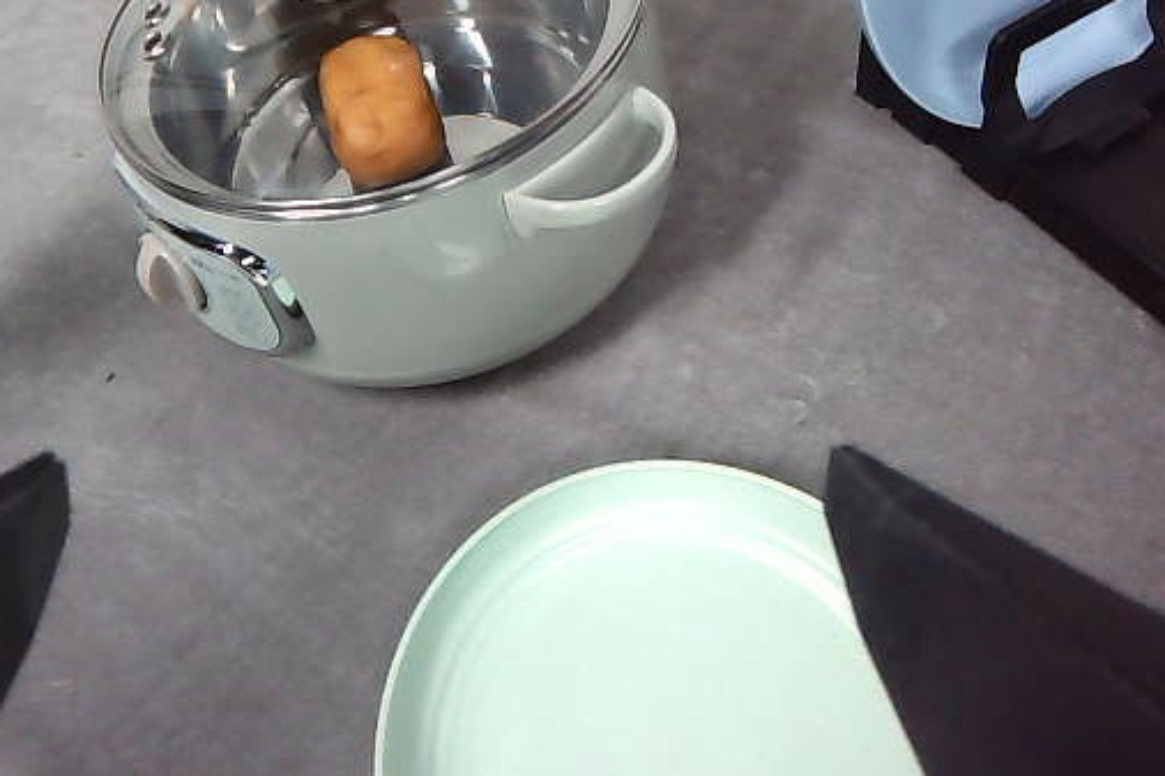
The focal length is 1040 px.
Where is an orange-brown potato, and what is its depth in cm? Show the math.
Pixel: (385, 120)
Opposite edges: (328, 122), (431, 96)
Size in pixels = √((431 - 328)² + (122 - 96)²) = 106 px
Real size ≈ 4.8 cm
Distance from the camera = focal length · real size / size in pixels = 1040 · 4.8 / 106 = 47.1 cm
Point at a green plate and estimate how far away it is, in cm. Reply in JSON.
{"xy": [641, 629], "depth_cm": 38.2}
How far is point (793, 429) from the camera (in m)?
0.426
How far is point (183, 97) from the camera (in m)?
0.479
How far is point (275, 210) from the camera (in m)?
0.381
